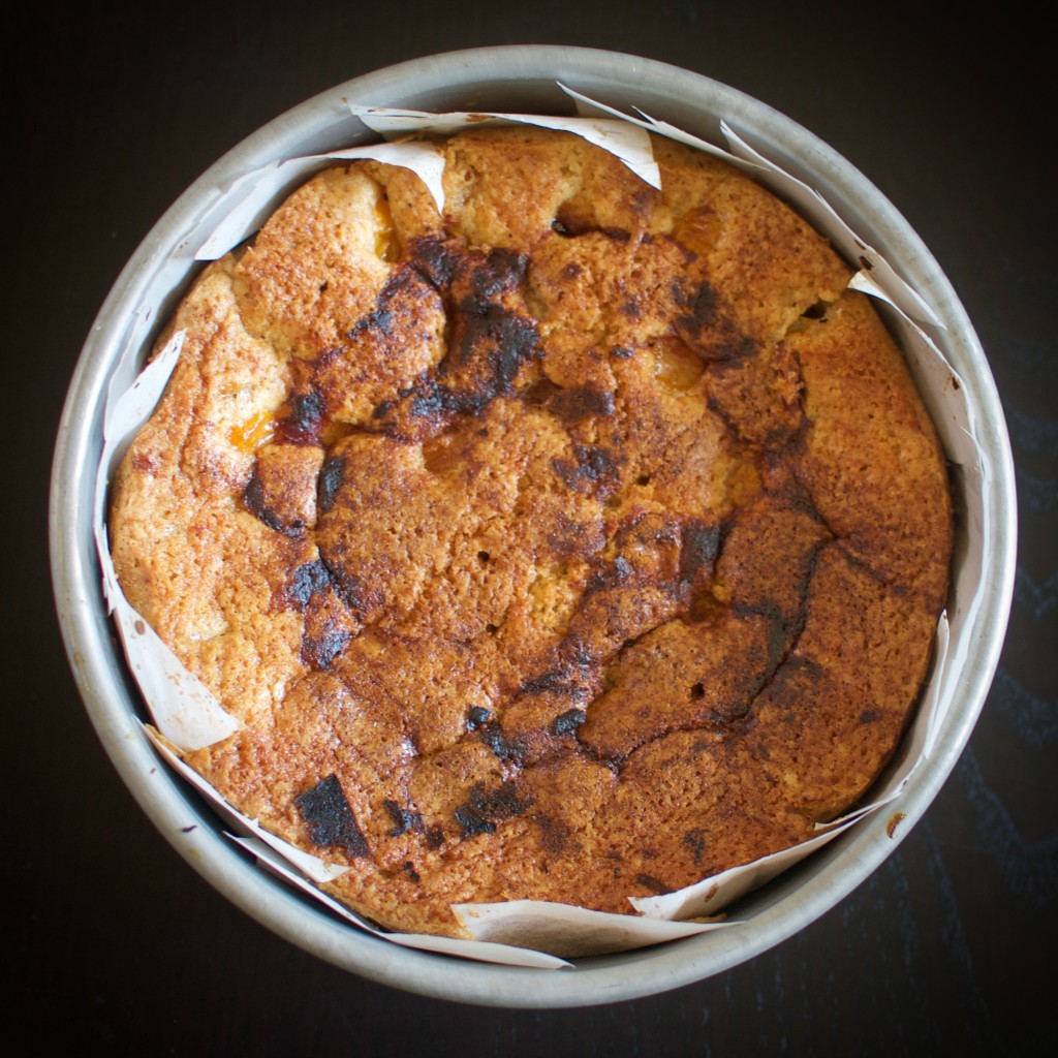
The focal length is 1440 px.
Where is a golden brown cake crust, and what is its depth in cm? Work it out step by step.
Pixel: (535, 529)
Opposite edges: (129, 459), (941, 592)
Size in the image = √((941 − 129)² + (592 − 459)²) = 823 px
Real size ≈ 19.2 cm
Depth = focal length × real size / size in the image = 1440 × 19.2 / 823 = 33.6 cm
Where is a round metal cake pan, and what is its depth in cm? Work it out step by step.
Pixel: (169, 282)
Opposite edges: (495, 1001), (532, 45)
Size in the image = √((532 − 495)² + (1001 − 45)²) = 957 px
Real size ≈ 21.3 cm
Depth = focal length × real size / size in the image = 1440 × 21.3 / 957 = 32.1 cm
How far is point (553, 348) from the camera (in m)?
0.34
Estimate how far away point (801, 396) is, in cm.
33.1
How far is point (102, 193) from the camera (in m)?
0.39
